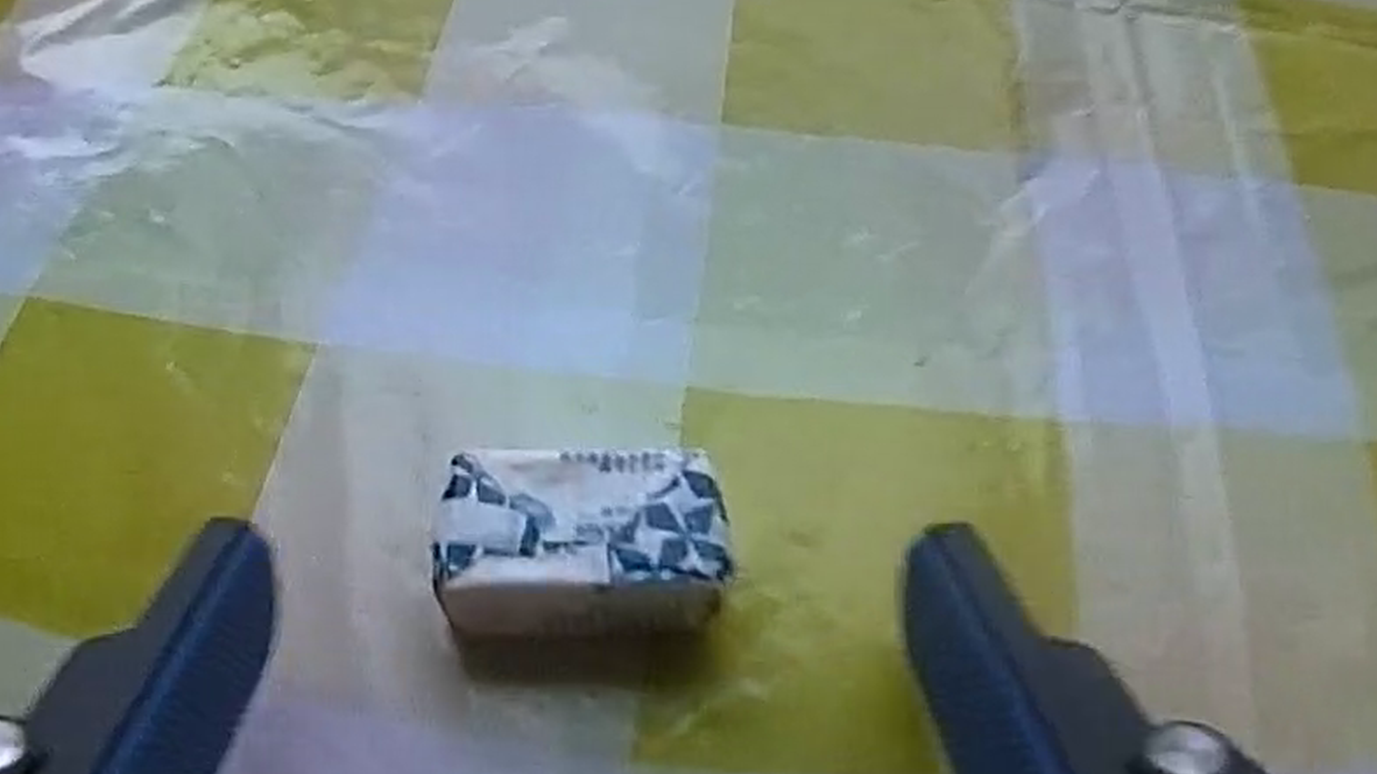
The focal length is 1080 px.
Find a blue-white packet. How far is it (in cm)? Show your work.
Position in the image: (580, 550)
Endpoints: (432, 548), (730, 533)
Size in the image = √((730 - 432)² + (548 - 533)²) = 298 px
True size ≈ 3.5 cm
Distance from the camera = focal length · true size / size in the image = 1080 · 3.5 / 298 = 12.7 cm
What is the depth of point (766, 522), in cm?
13.7
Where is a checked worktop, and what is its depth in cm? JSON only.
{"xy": [927, 147], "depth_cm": 17.9}
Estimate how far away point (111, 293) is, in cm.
16.8
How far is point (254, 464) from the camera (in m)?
0.146
